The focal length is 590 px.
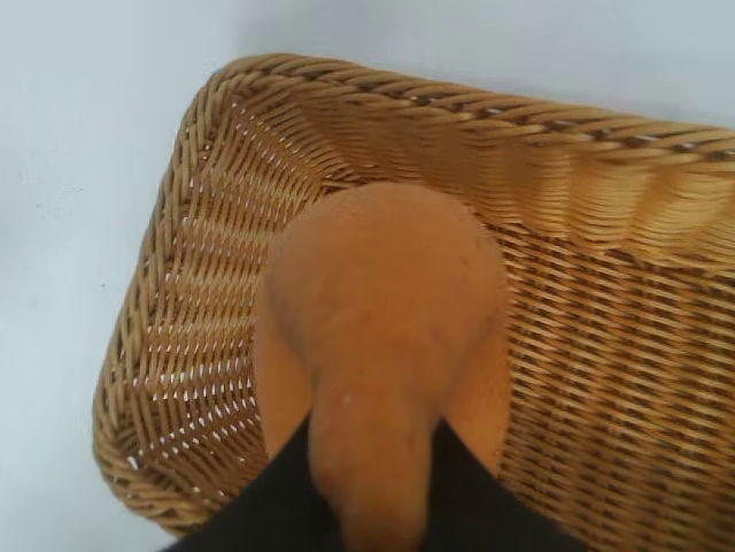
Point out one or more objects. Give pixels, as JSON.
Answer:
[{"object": "orange", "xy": [385, 311]}]

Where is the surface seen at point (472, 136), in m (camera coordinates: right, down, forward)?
(0.036, -0.046, 0.212)

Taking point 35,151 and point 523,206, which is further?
point 35,151

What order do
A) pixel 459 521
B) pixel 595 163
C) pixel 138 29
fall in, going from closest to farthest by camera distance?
pixel 459 521, pixel 595 163, pixel 138 29

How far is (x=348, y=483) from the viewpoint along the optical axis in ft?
0.260

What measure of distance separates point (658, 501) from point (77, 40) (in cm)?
41.0

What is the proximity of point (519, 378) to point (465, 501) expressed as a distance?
0.190 metres

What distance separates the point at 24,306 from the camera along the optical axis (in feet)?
1.236

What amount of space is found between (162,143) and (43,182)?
3.71 inches

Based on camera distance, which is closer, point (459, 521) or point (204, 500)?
point (459, 521)

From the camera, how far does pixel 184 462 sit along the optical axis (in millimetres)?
247

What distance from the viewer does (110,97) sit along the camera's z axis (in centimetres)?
37.1

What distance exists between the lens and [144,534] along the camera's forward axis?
0.324 metres

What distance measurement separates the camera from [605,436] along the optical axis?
24.4cm

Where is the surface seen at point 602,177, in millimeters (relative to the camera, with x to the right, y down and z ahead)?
(78, -30, 204)

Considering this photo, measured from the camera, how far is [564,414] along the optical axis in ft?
0.820

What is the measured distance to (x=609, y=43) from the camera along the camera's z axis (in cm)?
26.9

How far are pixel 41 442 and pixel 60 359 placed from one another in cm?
4.9
